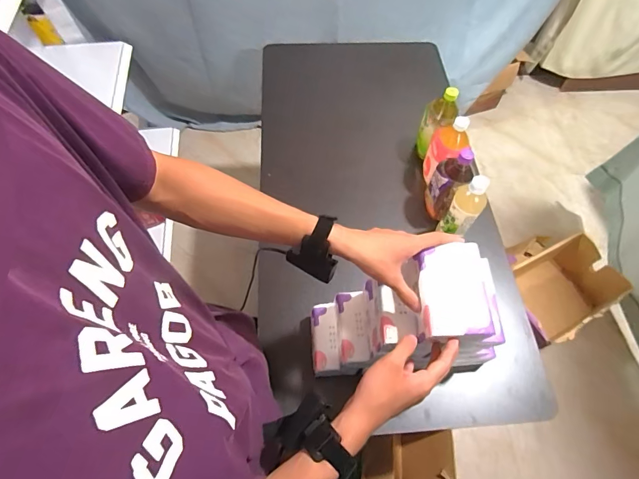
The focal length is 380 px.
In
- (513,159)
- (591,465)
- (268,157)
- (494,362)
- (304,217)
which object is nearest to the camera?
(304,217)

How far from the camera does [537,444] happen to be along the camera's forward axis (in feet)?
4.23

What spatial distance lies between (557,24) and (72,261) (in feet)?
7.85

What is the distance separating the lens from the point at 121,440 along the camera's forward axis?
0.22 m

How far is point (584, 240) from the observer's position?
128.6 cm

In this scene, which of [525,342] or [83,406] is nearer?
[83,406]

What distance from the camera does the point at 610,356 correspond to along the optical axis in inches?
54.78

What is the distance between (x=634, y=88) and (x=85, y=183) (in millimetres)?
2702

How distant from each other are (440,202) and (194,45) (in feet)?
4.05

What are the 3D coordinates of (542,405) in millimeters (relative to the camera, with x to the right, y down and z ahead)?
(430, 320, 717)

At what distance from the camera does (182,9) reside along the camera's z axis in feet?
4.64

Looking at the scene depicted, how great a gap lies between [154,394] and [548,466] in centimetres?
148.5

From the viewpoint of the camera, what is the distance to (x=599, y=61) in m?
1.94

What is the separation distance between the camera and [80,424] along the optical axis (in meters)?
0.21

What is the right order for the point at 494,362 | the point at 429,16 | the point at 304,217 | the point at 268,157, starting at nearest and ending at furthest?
1. the point at 304,217
2. the point at 494,362
3. the point at 268,157
4. the point at 429,16

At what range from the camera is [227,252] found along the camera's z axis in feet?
5.22

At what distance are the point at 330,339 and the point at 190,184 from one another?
1.355 feet

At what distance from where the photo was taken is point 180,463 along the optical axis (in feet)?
0.82

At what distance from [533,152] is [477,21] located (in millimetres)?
705

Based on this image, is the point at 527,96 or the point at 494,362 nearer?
the point at 494,362

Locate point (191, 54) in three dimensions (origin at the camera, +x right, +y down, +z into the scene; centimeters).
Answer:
(-52.0, -75.6, 155.5)

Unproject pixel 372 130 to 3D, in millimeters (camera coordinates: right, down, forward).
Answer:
(153, -314, 1081)

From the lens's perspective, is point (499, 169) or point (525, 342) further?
point (499, 169)
